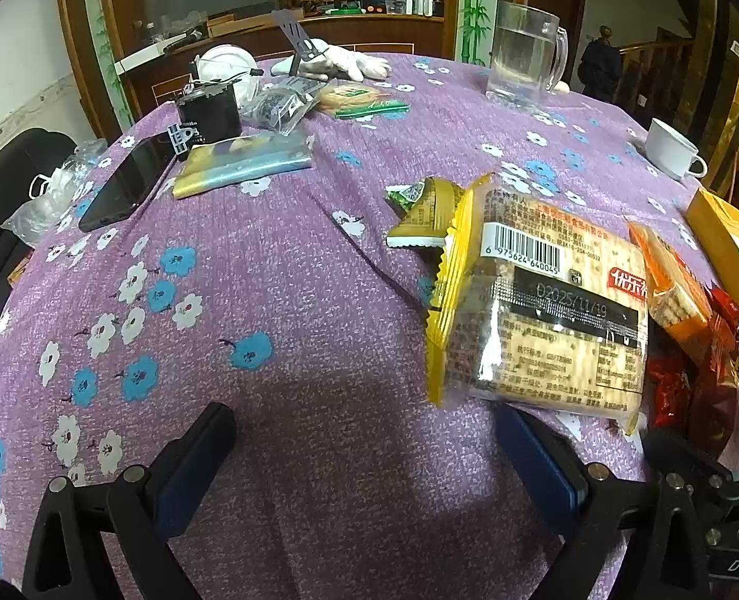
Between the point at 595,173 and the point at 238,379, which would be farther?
the point at 595,173

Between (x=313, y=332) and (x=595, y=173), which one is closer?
(x=313, y=332)

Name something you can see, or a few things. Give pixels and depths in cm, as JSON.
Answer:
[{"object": "black box", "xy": [210, 112], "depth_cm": 22.9}, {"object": "yellow cracker pack", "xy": [542, 315], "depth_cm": 8.6}, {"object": "phone", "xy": [126, 185], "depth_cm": 21.0}, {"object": "purple flowered tablecloth", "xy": [277, 294], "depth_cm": 14.5}, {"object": "small yellow-green packet", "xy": [422, 211], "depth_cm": 14.8}]

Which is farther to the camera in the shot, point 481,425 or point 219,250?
point 219,250

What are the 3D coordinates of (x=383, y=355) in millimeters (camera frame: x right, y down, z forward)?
(6, 22, 126)

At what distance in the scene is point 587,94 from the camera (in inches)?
85.08

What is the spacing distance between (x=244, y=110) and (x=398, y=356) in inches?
11.44

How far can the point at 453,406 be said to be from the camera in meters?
0.112

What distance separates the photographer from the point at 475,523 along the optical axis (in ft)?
0.281

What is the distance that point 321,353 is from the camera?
126mm

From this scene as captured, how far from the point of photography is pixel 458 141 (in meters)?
0.242

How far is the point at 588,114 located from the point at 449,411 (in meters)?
0.534

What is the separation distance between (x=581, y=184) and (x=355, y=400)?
256mm

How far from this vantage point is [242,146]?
234 millimetres

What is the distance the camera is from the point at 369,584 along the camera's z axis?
73mm

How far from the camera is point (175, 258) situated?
161mm

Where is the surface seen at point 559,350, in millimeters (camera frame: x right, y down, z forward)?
(58, 15, 84)

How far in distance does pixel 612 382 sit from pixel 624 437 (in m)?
0.046
